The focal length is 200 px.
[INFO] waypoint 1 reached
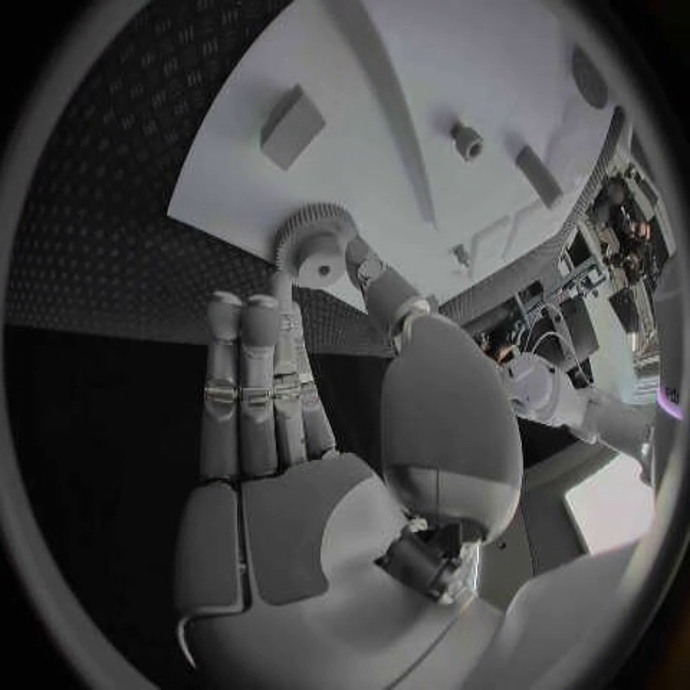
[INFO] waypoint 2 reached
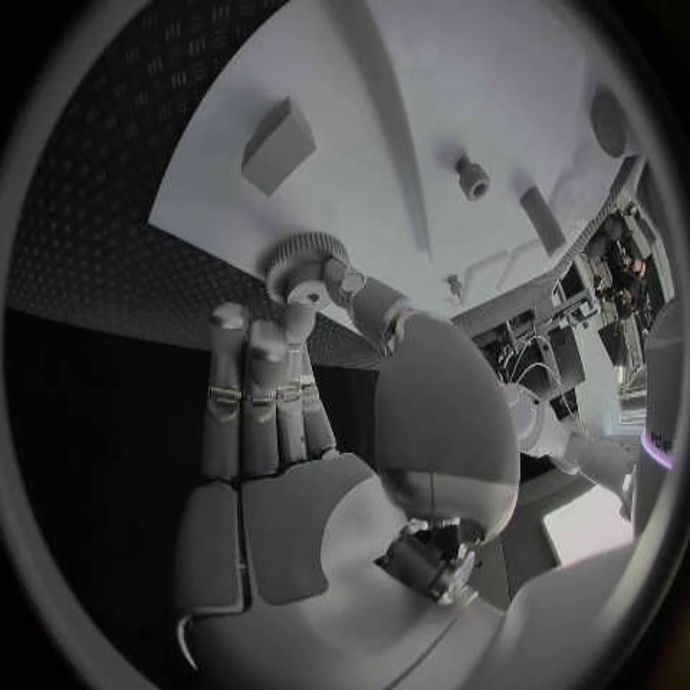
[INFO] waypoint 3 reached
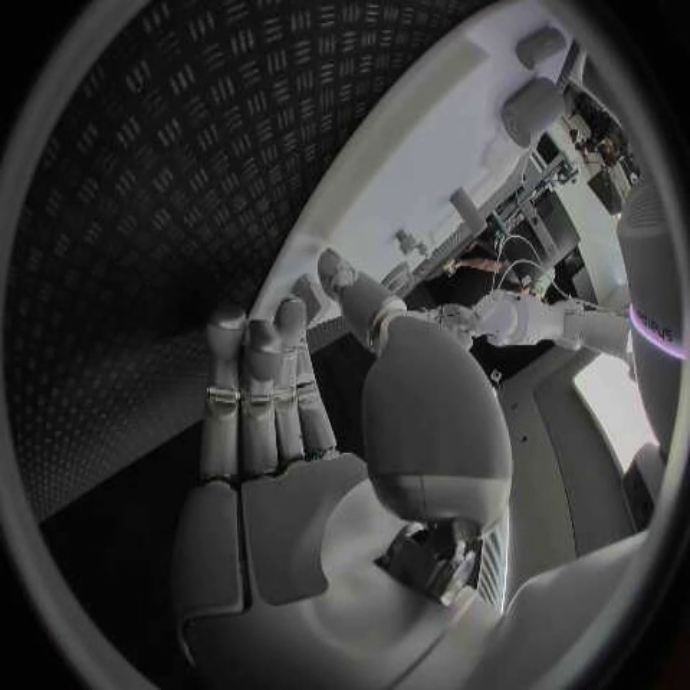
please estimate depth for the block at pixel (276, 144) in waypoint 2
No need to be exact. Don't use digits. Four centimetres.
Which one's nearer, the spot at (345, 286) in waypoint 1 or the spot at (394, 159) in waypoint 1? The spot at (394, 159) in waypoint 1.
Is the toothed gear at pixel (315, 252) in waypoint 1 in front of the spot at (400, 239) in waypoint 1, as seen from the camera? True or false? True.
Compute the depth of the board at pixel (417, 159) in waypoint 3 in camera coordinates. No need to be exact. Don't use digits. Seven centimetres.
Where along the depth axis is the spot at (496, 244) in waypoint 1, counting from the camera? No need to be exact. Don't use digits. Nineteen centimetres.
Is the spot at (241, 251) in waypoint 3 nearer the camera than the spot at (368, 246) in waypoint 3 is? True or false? True.
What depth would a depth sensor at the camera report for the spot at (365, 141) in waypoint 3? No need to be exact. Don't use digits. Six centimetres.
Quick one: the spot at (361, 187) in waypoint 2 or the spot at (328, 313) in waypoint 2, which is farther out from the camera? The spot at (328, 313) in waypoint 2.
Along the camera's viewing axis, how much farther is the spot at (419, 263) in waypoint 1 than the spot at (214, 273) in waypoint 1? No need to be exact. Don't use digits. Seven centimetres.
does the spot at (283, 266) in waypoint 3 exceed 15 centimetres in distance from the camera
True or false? False.
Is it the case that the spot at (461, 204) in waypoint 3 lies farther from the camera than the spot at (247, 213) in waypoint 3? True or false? True.
